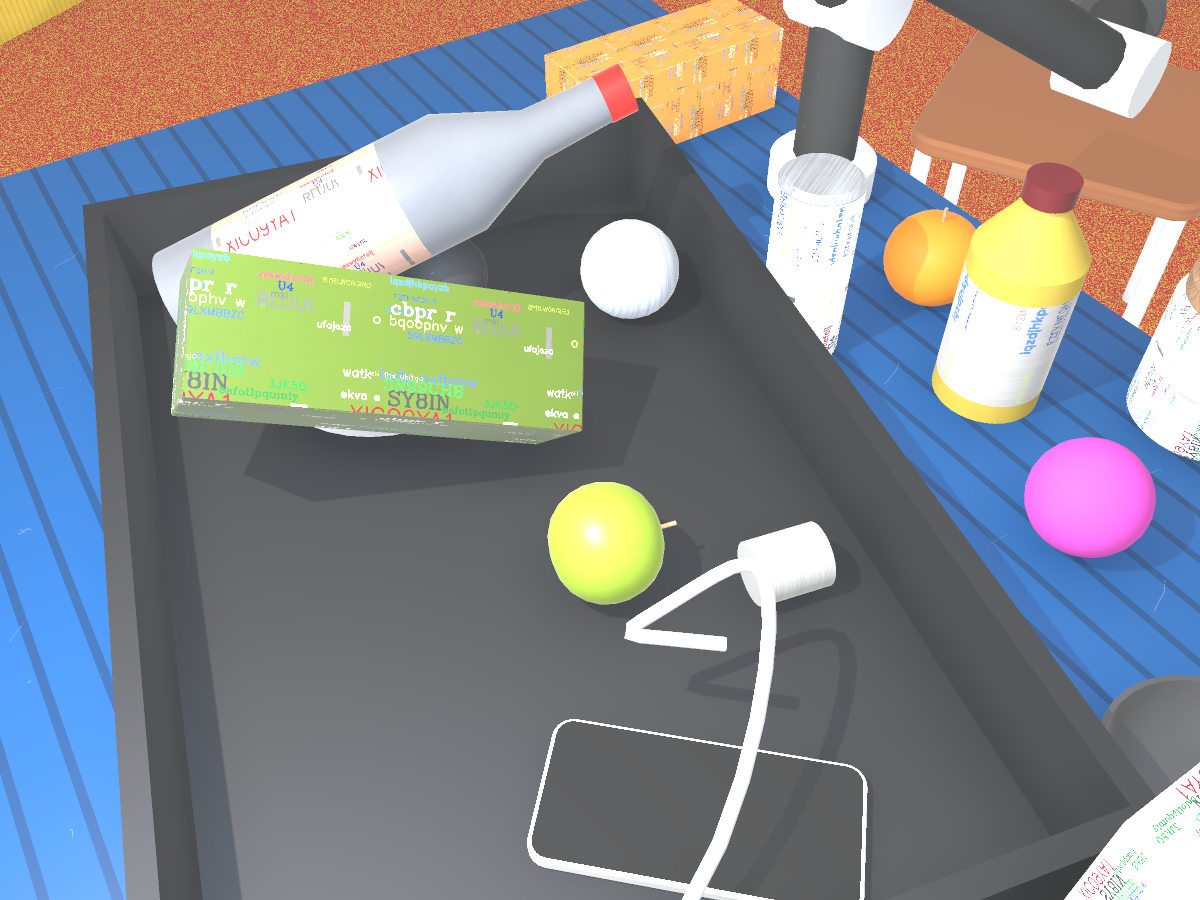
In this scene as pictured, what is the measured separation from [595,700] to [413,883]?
0.124 meters

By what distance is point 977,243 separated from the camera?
2.108ft

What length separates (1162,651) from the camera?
0.587 meters

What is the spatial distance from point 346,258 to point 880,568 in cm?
35.5

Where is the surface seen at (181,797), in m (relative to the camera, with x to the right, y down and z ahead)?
(-0.193, 0.160, 0.512)

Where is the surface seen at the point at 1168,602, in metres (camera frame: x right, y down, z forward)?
(0.311, 0.084, 0.609)

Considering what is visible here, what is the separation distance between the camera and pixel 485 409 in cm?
60.5

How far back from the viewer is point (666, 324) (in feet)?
2.510

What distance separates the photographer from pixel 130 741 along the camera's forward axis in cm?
47.5

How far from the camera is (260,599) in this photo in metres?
0.612

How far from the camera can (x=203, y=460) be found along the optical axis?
2.240 feet

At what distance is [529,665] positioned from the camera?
1.909 ft

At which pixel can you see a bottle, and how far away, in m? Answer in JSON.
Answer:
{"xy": [1014, 301], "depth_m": 0.633}

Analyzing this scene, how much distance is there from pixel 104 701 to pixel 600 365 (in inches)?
14.03

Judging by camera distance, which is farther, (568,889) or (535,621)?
(535,621)

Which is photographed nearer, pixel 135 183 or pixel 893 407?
pixel 893 407

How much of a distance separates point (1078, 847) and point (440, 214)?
0.459 metres

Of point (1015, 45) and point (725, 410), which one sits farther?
point (1015, 45)
